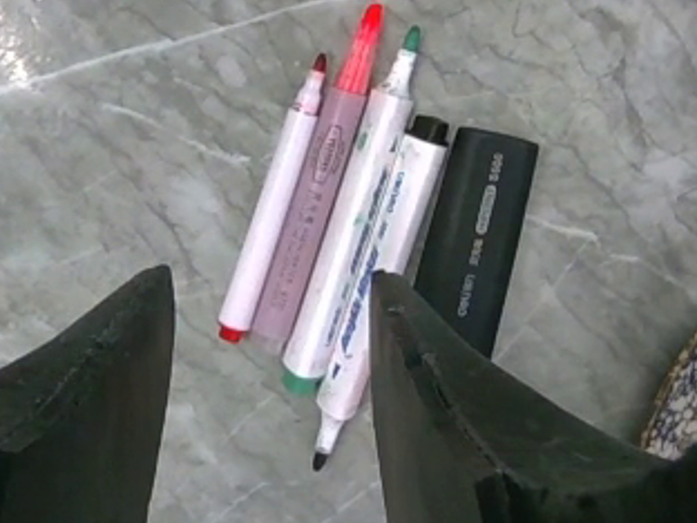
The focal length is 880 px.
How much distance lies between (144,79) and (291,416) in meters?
0.112

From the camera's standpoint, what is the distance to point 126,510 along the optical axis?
0.116 m

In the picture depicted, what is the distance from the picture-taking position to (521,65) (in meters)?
0.253

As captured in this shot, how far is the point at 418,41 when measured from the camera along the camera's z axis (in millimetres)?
246

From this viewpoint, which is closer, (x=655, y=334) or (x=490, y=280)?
(x=490, y=280)

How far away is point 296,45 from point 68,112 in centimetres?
7.0

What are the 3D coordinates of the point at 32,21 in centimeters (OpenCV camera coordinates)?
(-9.1, -6.9, 24.3)

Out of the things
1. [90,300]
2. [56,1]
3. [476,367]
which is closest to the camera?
[476,367]

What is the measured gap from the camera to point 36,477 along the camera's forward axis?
0.078 m

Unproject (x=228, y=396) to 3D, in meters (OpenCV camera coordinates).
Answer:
(-0.037, 0.041, 0.274)

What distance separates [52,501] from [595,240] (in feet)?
0.696

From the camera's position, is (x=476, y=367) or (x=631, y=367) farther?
(x=631, y=367)

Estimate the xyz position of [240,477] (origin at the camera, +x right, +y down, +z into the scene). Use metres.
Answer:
(-0.034, 0.067, 0.281)

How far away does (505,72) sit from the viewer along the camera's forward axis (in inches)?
9.99

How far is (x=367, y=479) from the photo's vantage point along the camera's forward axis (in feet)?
0.927

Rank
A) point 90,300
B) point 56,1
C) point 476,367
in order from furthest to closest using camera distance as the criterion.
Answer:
1. point 90,300
2. point 56,1
3. point 476,367

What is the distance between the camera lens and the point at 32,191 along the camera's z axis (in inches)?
10.05

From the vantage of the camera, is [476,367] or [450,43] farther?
[450,43]

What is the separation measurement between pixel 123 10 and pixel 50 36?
2.3cm

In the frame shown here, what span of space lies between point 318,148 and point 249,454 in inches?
3.93

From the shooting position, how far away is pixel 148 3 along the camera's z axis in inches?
9.60

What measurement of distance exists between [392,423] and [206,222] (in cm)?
15.6

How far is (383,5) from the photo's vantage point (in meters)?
0.247
